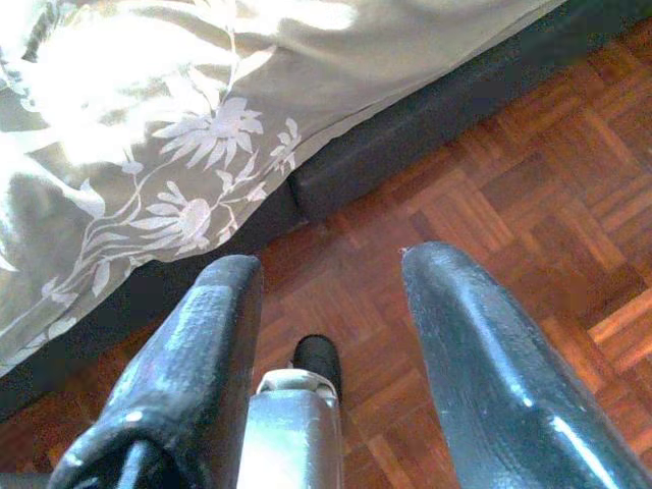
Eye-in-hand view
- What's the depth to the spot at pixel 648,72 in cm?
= 76
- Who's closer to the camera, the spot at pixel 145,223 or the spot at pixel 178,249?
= spot at pixel 145,223
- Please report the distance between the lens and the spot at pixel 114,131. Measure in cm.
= 29
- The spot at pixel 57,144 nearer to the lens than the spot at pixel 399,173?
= yes
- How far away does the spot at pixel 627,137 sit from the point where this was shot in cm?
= 75
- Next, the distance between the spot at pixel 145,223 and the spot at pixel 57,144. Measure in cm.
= 9
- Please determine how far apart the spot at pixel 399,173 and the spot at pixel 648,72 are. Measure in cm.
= 50
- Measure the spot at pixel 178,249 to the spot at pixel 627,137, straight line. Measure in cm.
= 80
